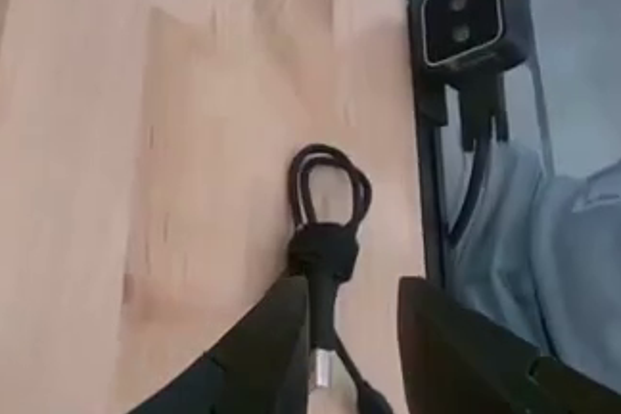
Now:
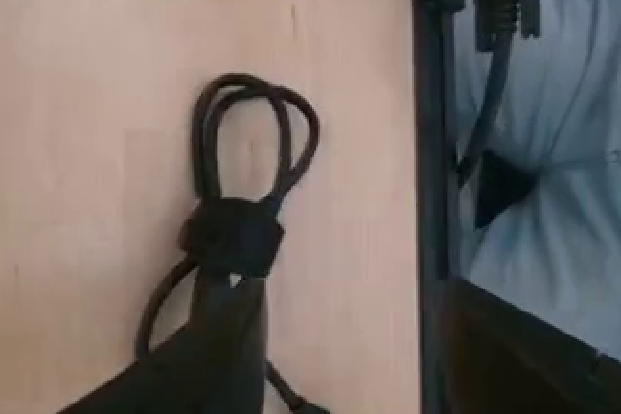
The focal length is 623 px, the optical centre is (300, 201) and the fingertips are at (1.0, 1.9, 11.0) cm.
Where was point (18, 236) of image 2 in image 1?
[186, 236]
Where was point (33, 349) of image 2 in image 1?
[193, 317]
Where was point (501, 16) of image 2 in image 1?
[481, 126]
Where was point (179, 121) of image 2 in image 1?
[281, 175]
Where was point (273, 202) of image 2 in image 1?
[352, 227]
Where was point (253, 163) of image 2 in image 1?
[326, 209]
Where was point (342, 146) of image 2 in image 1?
[378, 207]
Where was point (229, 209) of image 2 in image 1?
[317, 233]
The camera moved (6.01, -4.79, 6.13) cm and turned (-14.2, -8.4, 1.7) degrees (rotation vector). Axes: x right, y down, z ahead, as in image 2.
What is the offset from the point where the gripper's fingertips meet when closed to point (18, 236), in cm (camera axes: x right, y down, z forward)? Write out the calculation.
Match in image 1: (186, 236)
Lens distortion: small
With the camera's turn undone = (186, 236) rotated by (14.2, 8.4, -1.7) degrees = (277, 83)
Disparity in x = 277 - 18 = 259 px
Pixels from centre = 277 - 300 = -23 px
Depth = (focal length * move right - pixels from centre * move ahead) / disparity = (623 * 6.01 - (-23) * 6.13) / 259 = (3744.23 - (-140.99)) / 259 = 3885.22 / 259 = 15.0 cm
Right of the camera = (x - centre x) * depth / focal length = (18 - 300) * 15.0 / 623 = -6.8 cm
Down from the camera = (y - centre y) * depth / focal length = (236 - 201) * 15.0 / 623 = 0.8 cm
Offset = (right, down, depth) - fingertips = (-6.8, 0.8, 15.0) - (1.0, 1.9, 11.0) = (-7.8, -1.1, 4.0) cm
Between the fingers? no
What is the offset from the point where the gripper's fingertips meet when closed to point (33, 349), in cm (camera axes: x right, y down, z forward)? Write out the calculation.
Match in image 1: (193, 317)
Lens distortion: small
With the camera's turn undone = (193, 317) rotated by (14.2, 8.4, -1.7) degrees = (288, 162)
Disparity in x = 288 - 33 = 255 px
Pixels from centre = 288 - 300 = -12 px
Depth = (focal length * move right - pixels from centre * move ahead) / disparity = (623 * 6.01 - (-12) * 6.13) / 255 = (3744.23 - (-73.56)) / 255 = 3817.79 / 255 = 15.0 cm
Right of the camera = (x - centre x) * depth / focal length = (33 - 300) * 15.0 / 623 = -6.4 cm
Down from the camera = (y - centre y) * depth / focal length = (349 - 201) * 15.0 / 623 = 3.6 cm
Offset = (right, down, depth) - fingertips = (-6.4, 3.6, 15.0) - (1.0, 1.9, 11.0) = (-7.4, 1.7, 4.0) cm
Between the fingers? no
